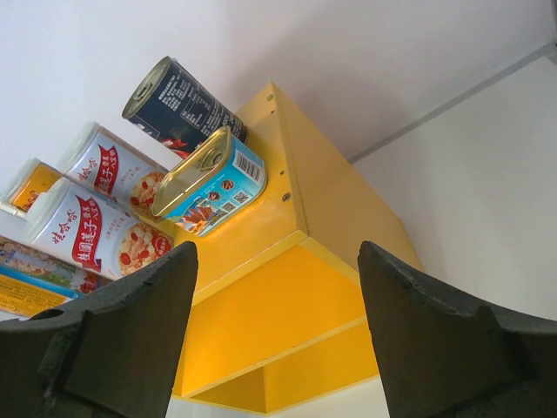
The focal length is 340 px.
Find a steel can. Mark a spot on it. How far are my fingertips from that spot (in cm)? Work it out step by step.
Where the fingertips would meet: at (276, 247), depth ≈ 14.9 cm
Steel can: at (223, 176), depth ≈ 27.2 cm
Ahead = object depth - fingertip depth = 27.2 - 14.9 = 12.3 cm
Right of the fingertips ≈ -4.4 cm
Down from the fingertips ≈ -4.3 cm
Total distance = √(ahead² + right² + down²) = √(12.3² + (-4.4)² + (-4.3)²) = 13.8 cm
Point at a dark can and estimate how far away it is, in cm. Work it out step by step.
Pixel: (171, 106)
Edges: (163, 145), (209, 93)
Size in the image = √((209 - 163)² + (145 - 93)²) = 69 px
Physical size ≈ 6.8 cm
Depth = focal length × physical size / size in the image = 340 × 6.8 / 69 = 33.5 cm
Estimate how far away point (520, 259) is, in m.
0.454
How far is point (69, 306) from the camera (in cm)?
8.0
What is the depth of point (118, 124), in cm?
71.4
